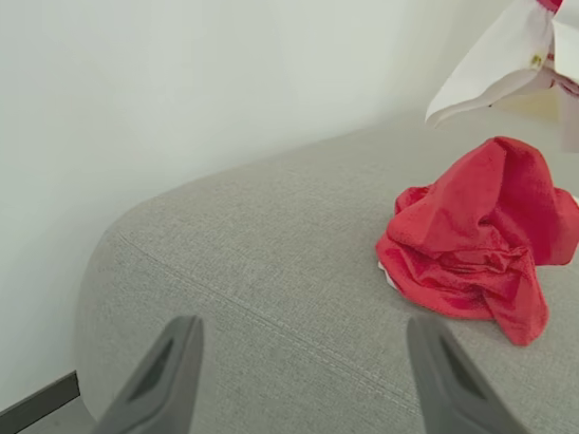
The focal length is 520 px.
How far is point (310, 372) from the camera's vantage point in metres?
0.376

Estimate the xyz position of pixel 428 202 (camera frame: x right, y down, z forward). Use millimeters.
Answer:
(110, -12, 405)

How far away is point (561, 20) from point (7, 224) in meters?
0.516

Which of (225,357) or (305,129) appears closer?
(225,357)

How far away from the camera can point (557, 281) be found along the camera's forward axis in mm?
449

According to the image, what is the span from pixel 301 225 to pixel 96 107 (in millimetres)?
259

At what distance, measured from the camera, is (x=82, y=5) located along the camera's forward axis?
50.4cm

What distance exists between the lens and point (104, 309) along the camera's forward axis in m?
0.479

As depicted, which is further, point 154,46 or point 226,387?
point 154,46

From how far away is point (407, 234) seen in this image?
40.3 centimetres

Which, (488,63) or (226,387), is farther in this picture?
(226,387)

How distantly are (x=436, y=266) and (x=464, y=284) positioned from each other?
0.025 m

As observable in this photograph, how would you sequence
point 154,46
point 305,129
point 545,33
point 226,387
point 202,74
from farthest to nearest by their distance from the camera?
point 305,129
point 202,74
point 154,46
point 226,387
point 545,33

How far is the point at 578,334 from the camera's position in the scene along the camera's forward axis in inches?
15.30

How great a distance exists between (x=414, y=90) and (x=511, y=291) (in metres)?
0.937

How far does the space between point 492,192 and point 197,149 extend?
18.03 inches

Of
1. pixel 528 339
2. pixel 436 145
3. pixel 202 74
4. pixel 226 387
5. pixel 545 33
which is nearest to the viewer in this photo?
pixel 545 33

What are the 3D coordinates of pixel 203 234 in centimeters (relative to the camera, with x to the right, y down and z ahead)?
(-7.6, 1.6, 46.6)

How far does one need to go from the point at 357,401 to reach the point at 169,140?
1.421 ft

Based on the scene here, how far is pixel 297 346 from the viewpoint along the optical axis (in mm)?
385

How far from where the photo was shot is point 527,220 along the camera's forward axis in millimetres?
354

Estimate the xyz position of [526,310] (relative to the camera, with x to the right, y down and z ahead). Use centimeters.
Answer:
(17.1, 6.8, 36.0)

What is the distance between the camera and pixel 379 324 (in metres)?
0.383
